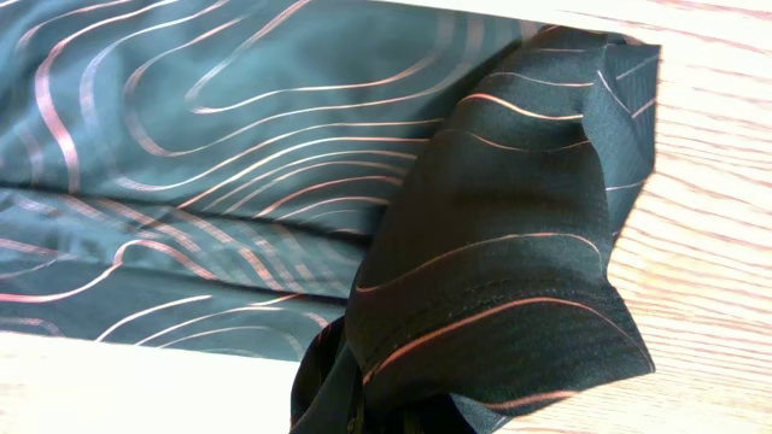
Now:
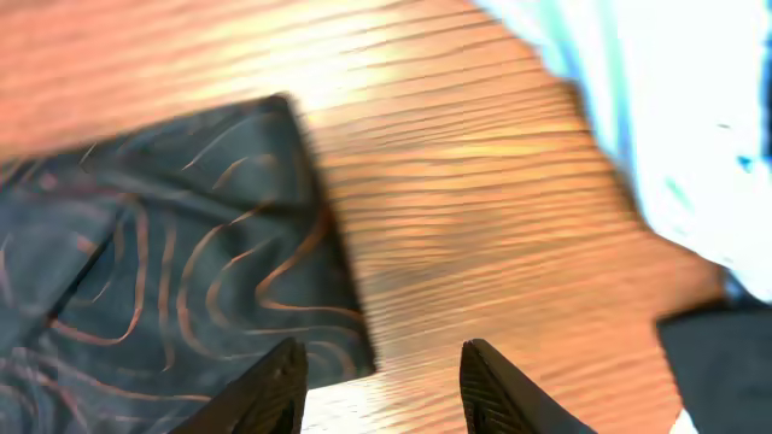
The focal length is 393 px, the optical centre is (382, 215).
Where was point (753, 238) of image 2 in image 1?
out of view
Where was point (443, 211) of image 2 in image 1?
[660, 244]
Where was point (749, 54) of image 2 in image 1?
out of view
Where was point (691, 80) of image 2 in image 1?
out of view
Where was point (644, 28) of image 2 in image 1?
out of view
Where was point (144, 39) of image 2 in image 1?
out of view
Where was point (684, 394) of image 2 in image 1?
out of view
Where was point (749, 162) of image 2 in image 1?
out of view
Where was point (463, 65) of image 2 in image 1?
out of view
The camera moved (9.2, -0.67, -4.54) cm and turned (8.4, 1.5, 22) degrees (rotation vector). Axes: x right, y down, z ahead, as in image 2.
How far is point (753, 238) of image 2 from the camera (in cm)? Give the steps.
Match in image 1: out of view, so can't triangulate
Depth by eye: about 22.9 cm
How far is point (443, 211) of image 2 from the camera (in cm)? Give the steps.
Match in image 1: (660, 244)
Lens distortion: small
Corrected for the turn = (660, 244) rotated by (-8.4, -1.5, -22) degrees = (647, 197)
Parallax in x = 647 - 443 = 204 px
Pixels from centre = 647 - 382 = 265 px
Depth = (focal length * move right - pixels from centre * move ahead) / parallax = (393 * 9.2 - 265 * (-4.54)) / 204 = (3615.6 - (-1203.1)) / 204 = 4818.7 / 204 = 23.6 cm
